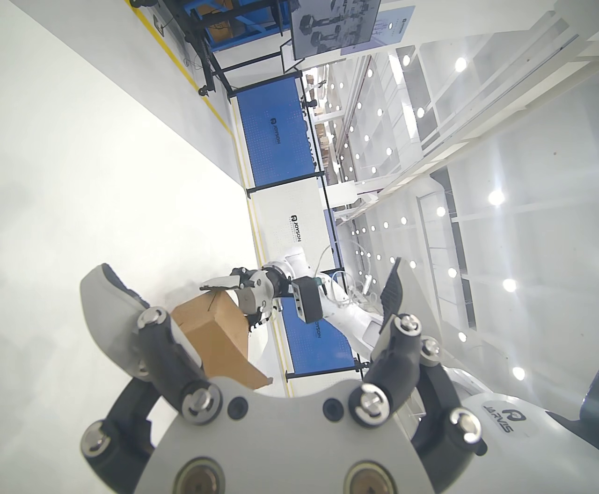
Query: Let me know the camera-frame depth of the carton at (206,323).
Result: Estimated at 10.1 in.
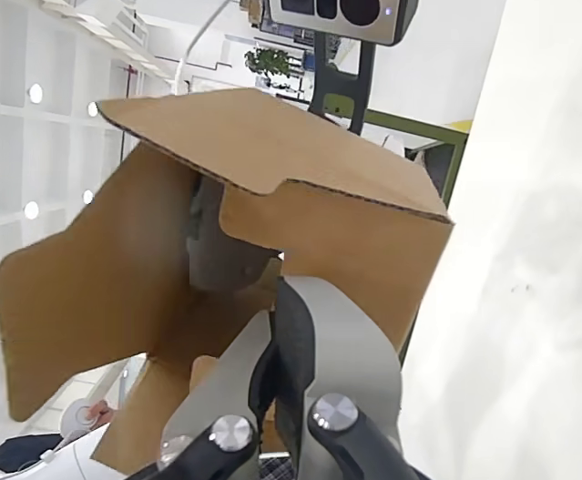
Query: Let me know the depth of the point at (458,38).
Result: Estimated at 99.6 in.
